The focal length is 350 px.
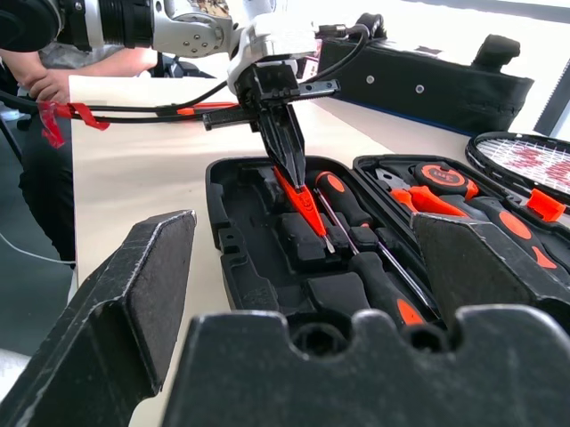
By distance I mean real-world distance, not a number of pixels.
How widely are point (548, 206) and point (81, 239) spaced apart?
1.279ft

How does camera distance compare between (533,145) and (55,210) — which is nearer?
(533,145)

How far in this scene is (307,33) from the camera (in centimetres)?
25.3

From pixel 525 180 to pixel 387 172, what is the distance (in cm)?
15.7

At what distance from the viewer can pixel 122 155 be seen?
15.23 inches

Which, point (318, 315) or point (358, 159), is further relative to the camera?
point (358, 159)

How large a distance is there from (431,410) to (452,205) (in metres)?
0.305

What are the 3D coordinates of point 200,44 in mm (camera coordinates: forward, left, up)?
(324, 75, 154)

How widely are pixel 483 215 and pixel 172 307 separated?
0.988 ft

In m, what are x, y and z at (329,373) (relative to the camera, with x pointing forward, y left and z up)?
(0.041, -0.006, -0.019)

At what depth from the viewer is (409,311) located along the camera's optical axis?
20.3 cm

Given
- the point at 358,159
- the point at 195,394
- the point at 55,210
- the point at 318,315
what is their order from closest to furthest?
the point at 195,394 → the point at 318,315 → the point at 358,159 → the point at 55,210

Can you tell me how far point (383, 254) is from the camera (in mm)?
256

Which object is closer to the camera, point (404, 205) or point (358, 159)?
point (404, 205)

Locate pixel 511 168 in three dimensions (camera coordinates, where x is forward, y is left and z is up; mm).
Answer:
(438, -289, 53)

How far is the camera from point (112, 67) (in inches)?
39.79

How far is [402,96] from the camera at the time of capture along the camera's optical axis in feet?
1.903

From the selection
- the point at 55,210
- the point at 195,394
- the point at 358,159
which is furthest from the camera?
the point at 55,210

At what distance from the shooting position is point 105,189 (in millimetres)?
325

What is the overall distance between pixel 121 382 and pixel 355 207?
0.819 ft

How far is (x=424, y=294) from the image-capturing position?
0.736 ft

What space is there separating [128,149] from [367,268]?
0.307m

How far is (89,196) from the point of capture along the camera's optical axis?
0.311 meters
